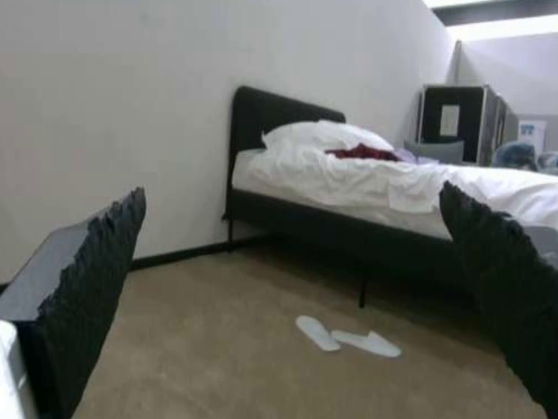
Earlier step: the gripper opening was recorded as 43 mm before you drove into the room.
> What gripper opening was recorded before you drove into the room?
The recorded gripper opening was 43 mm.
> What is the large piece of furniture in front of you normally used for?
It is normally used for sleeping or resting.
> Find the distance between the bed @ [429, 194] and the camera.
Depth: 1.52 meters.
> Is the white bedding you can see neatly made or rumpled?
It is rumpled.
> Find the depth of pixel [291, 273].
The camera is 2.09 meters from pixel [291, 273].
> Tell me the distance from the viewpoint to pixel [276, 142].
About 2.17 meters.
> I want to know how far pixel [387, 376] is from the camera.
Depth: 1.25 meters.
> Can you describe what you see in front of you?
I see a room with a dark-framed bed against a pale wall, rumpled white bedding with a dark red cloth on it, and two flat white items on the brown floor between my gripper's fingers.
